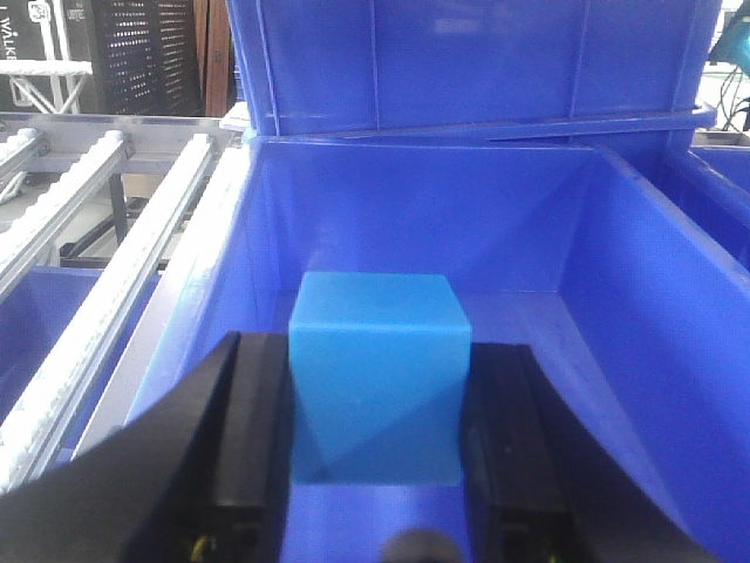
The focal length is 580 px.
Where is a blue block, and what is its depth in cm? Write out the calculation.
Pixel: (375, 375)
Edge pixels: (293, 377), (466, 380)
Span in pixels = sqrt((466 - 293)^2 + (380 - 377)^2) = 173 px
Actual span ≈ 3.3 cm
Distance = focal length * actual span / span in pixels = 580 * 3.3 / 173 = 11.1 cm
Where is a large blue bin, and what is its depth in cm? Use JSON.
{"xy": [410, 211], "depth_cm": 58.3}
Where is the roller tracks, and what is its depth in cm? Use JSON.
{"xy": [107, 283], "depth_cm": 64.2}
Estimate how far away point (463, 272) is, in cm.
61.9
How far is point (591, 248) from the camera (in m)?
0.564
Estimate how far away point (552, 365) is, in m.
0.540
